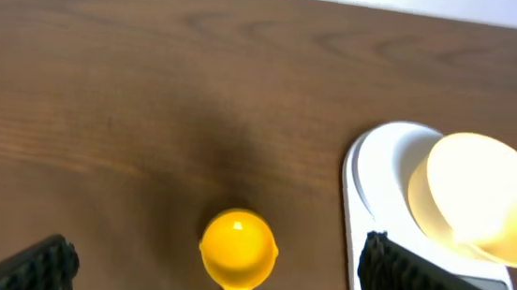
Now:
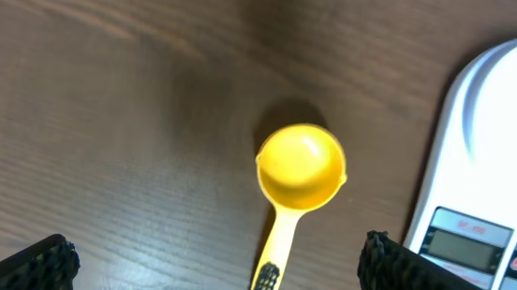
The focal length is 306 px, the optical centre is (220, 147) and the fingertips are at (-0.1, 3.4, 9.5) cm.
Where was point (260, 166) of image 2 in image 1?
[204, 253]
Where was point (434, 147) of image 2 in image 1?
[346, 222]
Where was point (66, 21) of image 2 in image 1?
[37, 167]
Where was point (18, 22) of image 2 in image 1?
out of view
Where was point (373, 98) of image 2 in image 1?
[289, 187]
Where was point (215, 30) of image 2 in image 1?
[157, 156]
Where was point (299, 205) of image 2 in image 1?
[244, 284]
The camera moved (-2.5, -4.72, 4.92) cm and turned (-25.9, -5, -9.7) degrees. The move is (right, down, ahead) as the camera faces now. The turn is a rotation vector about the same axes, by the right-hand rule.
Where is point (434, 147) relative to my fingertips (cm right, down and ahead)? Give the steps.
In image 1: (346, 222)
Lens distortion: small
Without the rotation = (346, 222) rotated by (25.9, 5, 9.7) degrees = (372, 105)
Shift in x = 372 - 434 = -62 px
Pixels from centre = 372 - 220 = 152 px
Depth = (focal length * move right - pixels from centre * move ahead) / shift = (306 * (-2.5) - 152 * 4.92) / (-62) = (-765 - 747.84) / (-62) = -1512.84 / (-62) = 24.4 cm
Right of the camera ~ 17.3 cm
Down from the camera ~ 0.0 cm
From the fingertips = (right, down, depth) - fingertips = (17.3, 0.0, 24.4) - (-0.1, 3.4, 9.5) = (17.4, -3.4, 14.9) cm
If I closed now, would that point be between the fingertips? no
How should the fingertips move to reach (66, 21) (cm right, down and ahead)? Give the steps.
In image 1: (37, 167)
Lens distortion: small
Without the rotation = (37, 167) rotated by (25.9, 5, 9.7) degrees = (67, -6)
Shift in y = -6 - 21 = -27 px
Pixels from centre = -6 - 147 = -153 px
Depth = (focal length * move down - pixels from centre * move ahead) / shift = (306 * (-4.72) - (-153) * 4.92) / (-27) = (-1444.32 - (-752.76)) / (-27) = -691.56 / (-27) = 25.6 cm
Right of the camera ~ -13.0 cm
Down from the camera ~ -10.7 cm
From the fingertips = (right, down, depth) - fingertips = (-13.0, -10.7, 25.6) - (-0.1, 3.4, 9.5) = (-12.9, -14.1, 16.1) cm
If I closed now, would that point be between the fingertips? no
